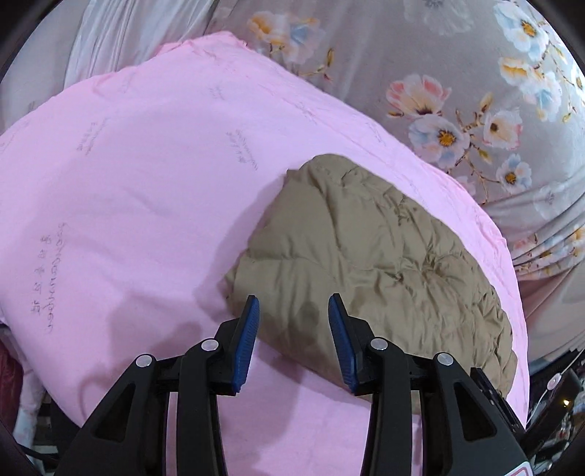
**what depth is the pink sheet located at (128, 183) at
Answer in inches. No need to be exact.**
7 inches

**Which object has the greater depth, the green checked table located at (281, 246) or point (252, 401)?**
Not in view

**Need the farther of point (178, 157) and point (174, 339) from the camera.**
Point (178, 157)

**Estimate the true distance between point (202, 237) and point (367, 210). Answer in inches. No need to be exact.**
6 inches

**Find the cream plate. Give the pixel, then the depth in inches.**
Not in view

